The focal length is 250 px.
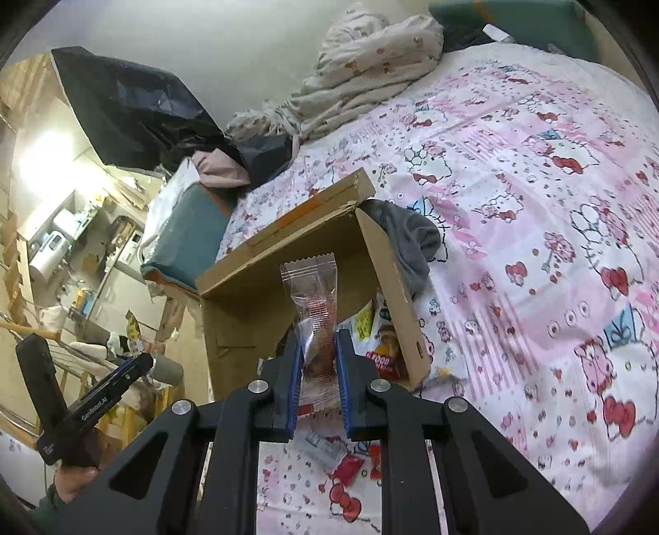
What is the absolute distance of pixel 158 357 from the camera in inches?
59.52

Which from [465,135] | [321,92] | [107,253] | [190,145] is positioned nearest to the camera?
[465,135]

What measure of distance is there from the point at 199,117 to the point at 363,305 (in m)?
1.141

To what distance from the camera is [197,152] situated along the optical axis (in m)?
0.935

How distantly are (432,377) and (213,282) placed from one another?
355 mm

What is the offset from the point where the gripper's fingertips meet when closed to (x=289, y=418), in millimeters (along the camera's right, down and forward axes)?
(-10, 6, -64)

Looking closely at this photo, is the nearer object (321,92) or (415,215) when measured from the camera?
(415,215)

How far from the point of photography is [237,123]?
0.982 meters

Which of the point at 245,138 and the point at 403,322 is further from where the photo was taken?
the point at 245,138

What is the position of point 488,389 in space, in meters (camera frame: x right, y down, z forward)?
(0.177, 0.120, 0.202)

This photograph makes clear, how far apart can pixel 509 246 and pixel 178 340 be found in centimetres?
228.8

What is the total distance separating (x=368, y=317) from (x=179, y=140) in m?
1.149

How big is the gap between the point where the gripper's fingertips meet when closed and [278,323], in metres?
0.287

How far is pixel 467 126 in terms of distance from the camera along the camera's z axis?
1.281 feet

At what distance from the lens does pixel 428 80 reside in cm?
62.7

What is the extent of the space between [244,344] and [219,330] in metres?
0.054

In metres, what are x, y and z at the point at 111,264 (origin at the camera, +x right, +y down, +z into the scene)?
(-2.282, -0.107, 2.104)

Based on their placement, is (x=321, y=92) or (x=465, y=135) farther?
(x=321, y=92)

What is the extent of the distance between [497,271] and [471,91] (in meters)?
0.534

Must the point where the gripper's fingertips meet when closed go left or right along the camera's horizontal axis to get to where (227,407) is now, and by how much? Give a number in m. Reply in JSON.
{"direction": "left", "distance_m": 0.028}

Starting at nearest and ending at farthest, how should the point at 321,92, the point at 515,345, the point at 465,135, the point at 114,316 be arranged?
the point at 515,345
the point at 465,135
the point at 321,92
the point at 114,316

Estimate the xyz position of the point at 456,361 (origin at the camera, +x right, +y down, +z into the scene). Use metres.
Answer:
(0.155, 0.099, 0.245)

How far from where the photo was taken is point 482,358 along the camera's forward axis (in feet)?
0.744

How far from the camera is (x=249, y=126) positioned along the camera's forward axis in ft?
3.192

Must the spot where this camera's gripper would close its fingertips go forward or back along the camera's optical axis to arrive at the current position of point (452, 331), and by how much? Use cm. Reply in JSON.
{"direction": "forward", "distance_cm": 13.7}

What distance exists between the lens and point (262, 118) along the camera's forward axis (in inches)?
39.13

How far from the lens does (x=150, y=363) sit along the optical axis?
0.718ft
